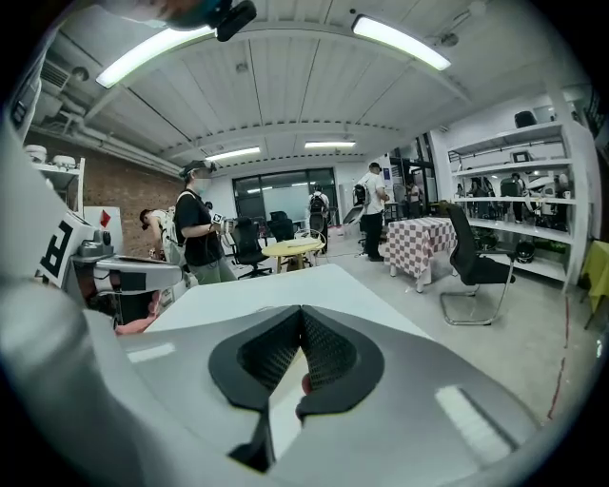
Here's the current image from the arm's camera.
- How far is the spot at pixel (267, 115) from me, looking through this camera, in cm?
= 217.7
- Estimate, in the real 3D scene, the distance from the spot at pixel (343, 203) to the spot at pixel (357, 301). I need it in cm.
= 477.5
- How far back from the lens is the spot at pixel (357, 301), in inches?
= 12.8
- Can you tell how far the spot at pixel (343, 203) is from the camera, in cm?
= 474.0
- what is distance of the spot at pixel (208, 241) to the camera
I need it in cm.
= 101.7
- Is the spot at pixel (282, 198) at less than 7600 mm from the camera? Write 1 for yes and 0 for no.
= 1
